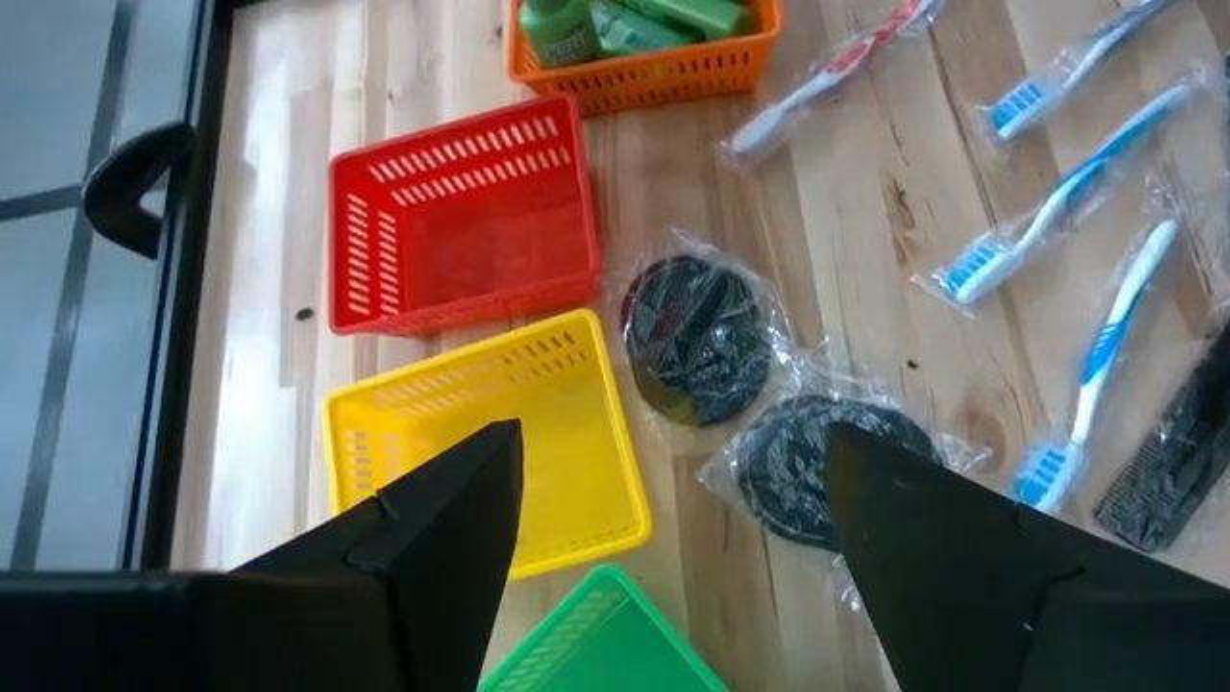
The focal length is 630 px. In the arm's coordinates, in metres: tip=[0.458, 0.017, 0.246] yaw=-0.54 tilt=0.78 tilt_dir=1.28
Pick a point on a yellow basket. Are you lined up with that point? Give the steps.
Yellow basket: at (531, 375)
Going straight down, the gripper lands at: (747, 563)
Gap right in the picture ≈ -0.109 m
Gap up in the picture ≈ 0.099 m
Picture right, in the arm's axes = (cos(yaw), sin(yaw)) = (cos(-0.54), sin(-0.54)) = (0.858, -0.514)
Picture up, in the arm's axes = (-sin(yaw), cos(yaw)) = (0.514, 0.858)
Move = gap right × picture right + gap up × picture up = -0.109 × (0.858, -0.514) + 0.099 × (0.514, 0.858) = (-0.043, 0.141) m
Goal = tip + move = (0.458, 0.017) + (-0.043, 0.141) = (0.415, 0.158) m
Distance to move = √((-0.043)² + 0.141²) = 0.147 m
Lined up (within 0.02 m)? 0.147 ≥ 0.02, so no
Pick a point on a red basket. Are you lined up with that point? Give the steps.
Red basket: at (464, 233)
Going straight down, the gripper lands at: (747, 563)
Gap right in the picture ≈ -0.161 m
Gap up in the picture ≈ 0.200 m
Picture right, in the arm's axes = (cos(yaw), sin(yaw)) = (cos(-0.54), sin(-0.54)) = (0.858, -0.514)
Picture up, in the arm's axes = (-sin(yaw), cos(yaw)) = (0.514, 0.858)
Move = gap right × picture right + gap up × picture up = -0.161 × (0.858, -0.514) + 0.200 × (0.514, 0.858) = (-0.035, 0.254) m
Goal = tip + move = (0.458, 0.017) + (-0.035, 0.254) = (0.423, 0.271) m
Distance to move = √((-0.035)² + 0.254²) = 0.256 m
Lined up (within 0.02 m)? 0.256 ≥ 0.02, so no
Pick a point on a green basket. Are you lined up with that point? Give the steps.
Green basket: at (604, 644)
Going straight down, the gripper lands at: (747, 563)
Gap right in the picture ≈ -0.074 m
Gap up in the picture ≈ -0.038 m
Picture right, in the arm's axes = (cos(yaw), sin(yaw)) = (cos(-0.54), sin(-0.54)) = (0.858, -0.514)
Picture up, in the arm's axes = (-sin(yaw), cos(yaw)) = (0.514, 0.858)
Move = gap right × picture right + gap up × picture up = -0.074 × (0.858, -0.514) + (-0.038) × (0.514, 0.858) = (-0.083, 0.005) m
Goal = tip + move = (0.458, 0.017) + (-0.083, 0.005) = (0.375, 0.022) m
Distance to move = √((-0.083)² + 0.005²) = 0.083 m
Lined up (within 0.02 m)? 0.083 ≥ 0.02, so no
